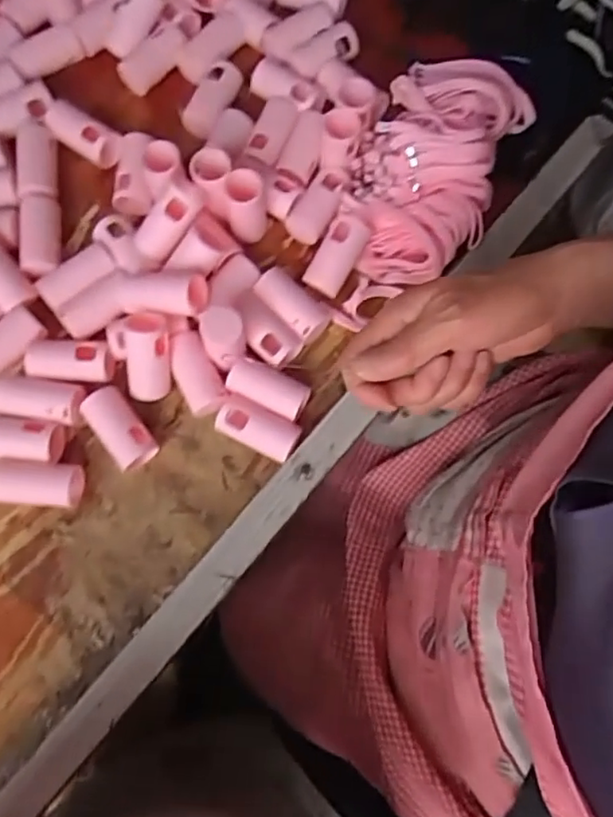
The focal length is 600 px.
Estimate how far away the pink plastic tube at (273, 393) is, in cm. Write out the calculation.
Endpoints: (230, 369), (305, 405)
Real size ≈ 6.5 cm
Apparent size = √((305 - 230)² + (405 - 369)²) = 83 px
Depth = focal length × real size / apparent size = 600 × 6.5 / 83 = 47.0 cm
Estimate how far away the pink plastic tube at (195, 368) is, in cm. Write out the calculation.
Endpoints: (174, 333), (214, 412)
Real size ≈ 6.9 cm
Apparent size = √((214 - 174)² + (412 - 333)²) = 89 px
Depth = focal length × real size / apparent size = 600 × 6.9 / 89 = 46.5 cm
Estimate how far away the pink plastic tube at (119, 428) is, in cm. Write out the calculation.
Endpoints: (91, 393), (144, 463)
Real size ≈ 6.7 cm
Apparent size = √((144 - 91)² + (463 - 393)²) = 88 px
Depth = focal length × real size / apparent size = 600 × 6.7 / 88 = 45.7 cm
